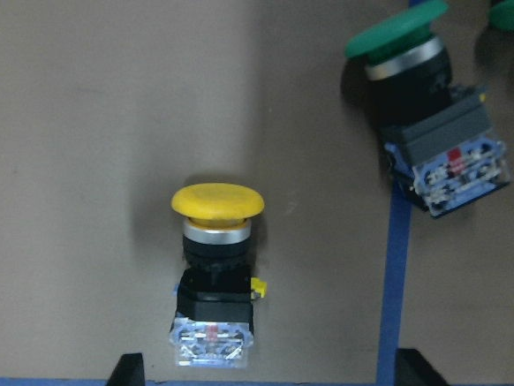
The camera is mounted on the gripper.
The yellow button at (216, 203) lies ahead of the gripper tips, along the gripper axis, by 1.0 cm.
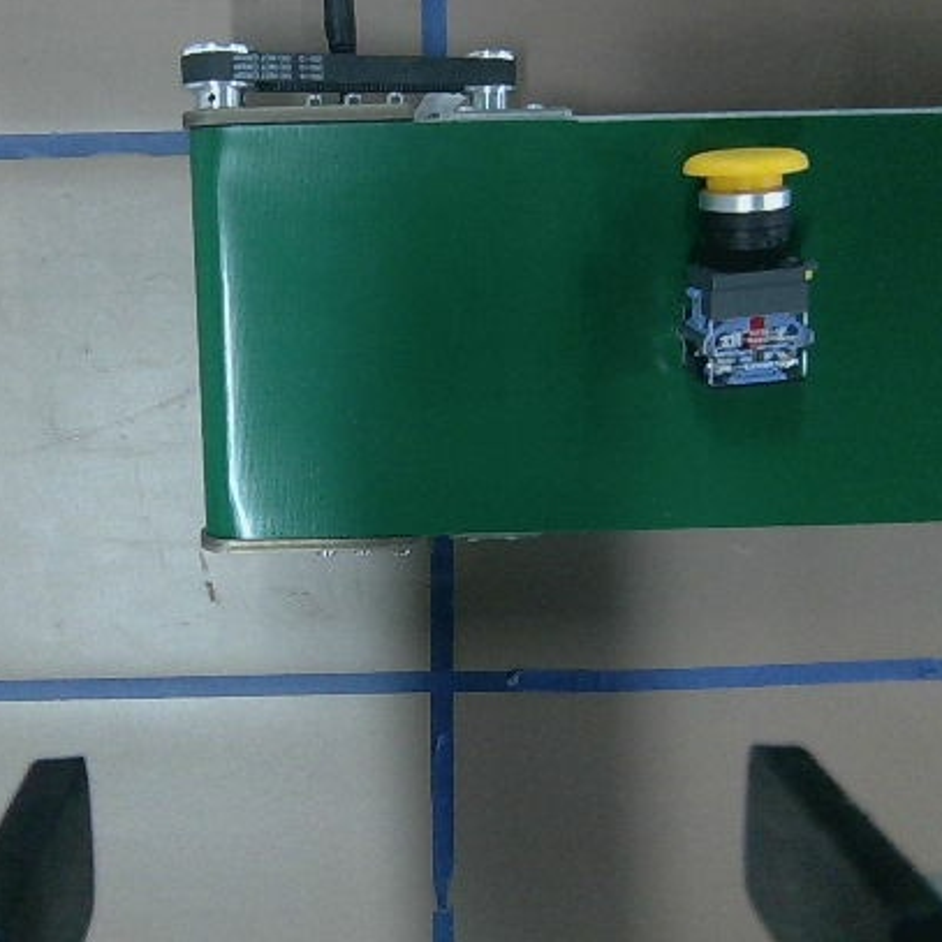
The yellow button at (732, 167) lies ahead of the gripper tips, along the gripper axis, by 21.6 cm.
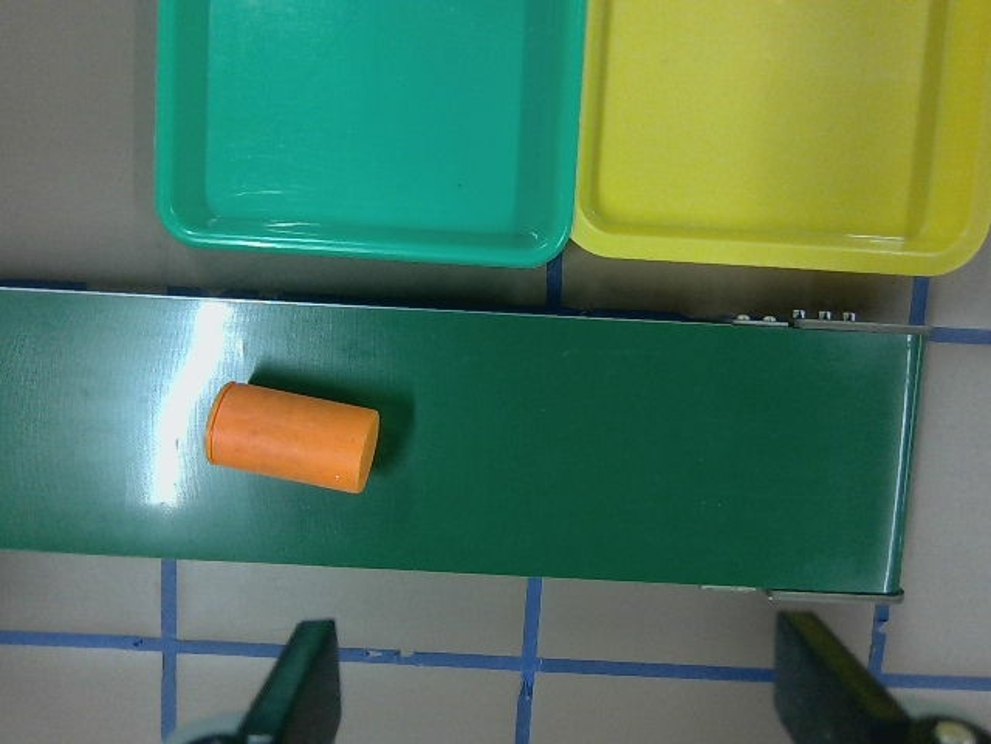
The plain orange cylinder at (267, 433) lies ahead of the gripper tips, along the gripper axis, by 21.6 cm.
